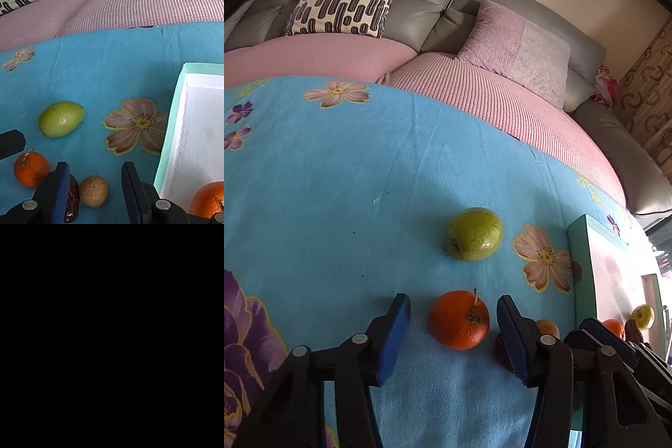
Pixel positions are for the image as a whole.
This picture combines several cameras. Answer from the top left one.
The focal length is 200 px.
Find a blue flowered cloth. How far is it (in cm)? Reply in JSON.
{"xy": [94, 75], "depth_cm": 27.1}
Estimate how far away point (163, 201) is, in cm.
7.7
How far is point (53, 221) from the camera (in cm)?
7.3
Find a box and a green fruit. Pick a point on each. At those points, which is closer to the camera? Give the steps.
Box: pixel (172, 120), depth ≈ 15.2 cm
Green fruit: pixel (61, 119), depth ≈ 20.6 cm
Compare the depths: 15.2 < 20.6
Answer: box
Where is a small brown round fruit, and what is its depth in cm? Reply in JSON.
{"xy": [93, 191], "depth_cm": 14.8}
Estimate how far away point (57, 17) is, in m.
0.56
